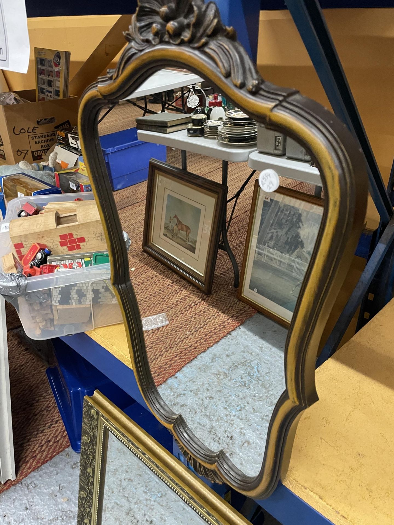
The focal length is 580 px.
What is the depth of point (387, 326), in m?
1.771
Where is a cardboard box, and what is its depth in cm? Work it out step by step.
Pixel: (72, 181)
Opposite edges: (54, 177), (91, 185)
Span in pixels = sqrt((91 - 54)^2 + (185 - 177)^2) = 38 px
Physical span ≈ 15.9 cm
Depth = focal length * physical span / span in pixels = 580 * 15.9 / 38 = 242.7 cm
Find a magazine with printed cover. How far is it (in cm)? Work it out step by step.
Pixel: (51, 73)
Opposite edges: (51, 49), (51, 98)
Span in pixels = 98 - 49 = 49 px
Physical span ≈ 24.3 cm
Depth = focal length * physical span / span in pixels = 580 * 24.3 / 49 = 287.6 cm
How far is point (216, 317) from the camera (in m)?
1.520
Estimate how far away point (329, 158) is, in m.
1.084
